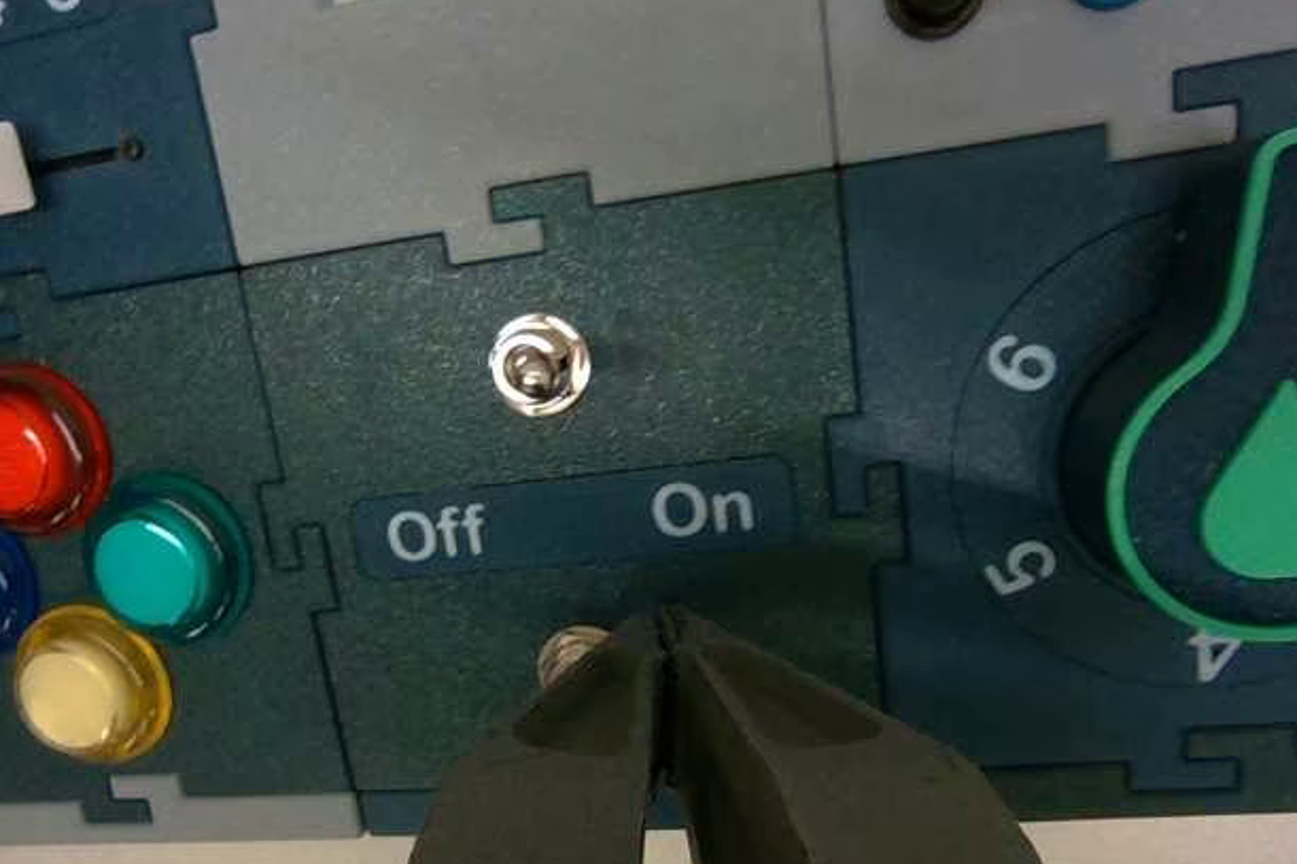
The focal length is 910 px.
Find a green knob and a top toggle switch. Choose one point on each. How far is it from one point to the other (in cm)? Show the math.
Green knob: at (1287, 448), depth ≈ 11.2 cm
Top toggle switch: at (535, 366), depth ≈ 14.7 cm
Gap in the image plane ≈ 9.8 cm
Depth gap = 14.7 − 11.2 = 3.5 cm
Distance = √(gap in the image plane² + depth gap²) = √(9.8² + 3.5²) = 10.4 cm
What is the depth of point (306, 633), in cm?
16.6
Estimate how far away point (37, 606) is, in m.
0.174
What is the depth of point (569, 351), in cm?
14.5
